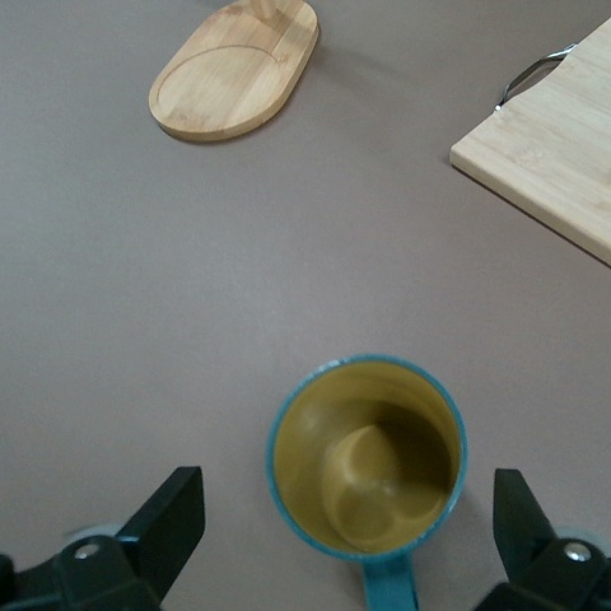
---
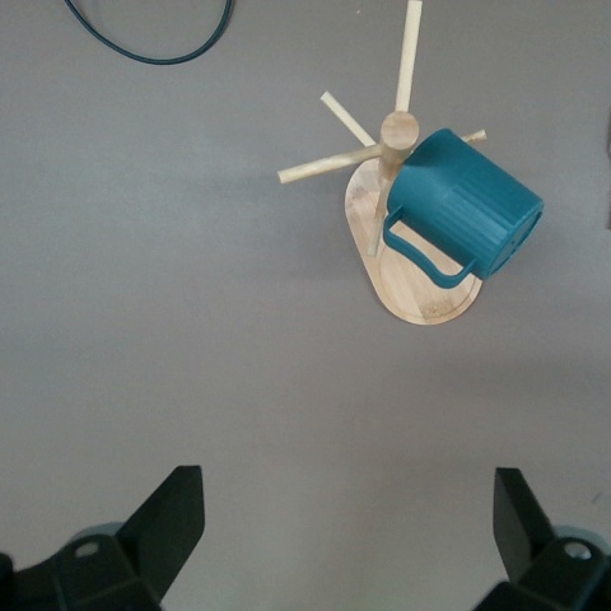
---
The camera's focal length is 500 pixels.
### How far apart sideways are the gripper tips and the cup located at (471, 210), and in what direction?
right 7.7 cm

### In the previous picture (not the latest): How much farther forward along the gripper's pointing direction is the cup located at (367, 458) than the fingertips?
12.6 cm

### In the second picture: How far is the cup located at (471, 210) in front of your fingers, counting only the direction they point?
20.5 cm

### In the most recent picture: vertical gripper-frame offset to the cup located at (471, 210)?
up 11.8 cm

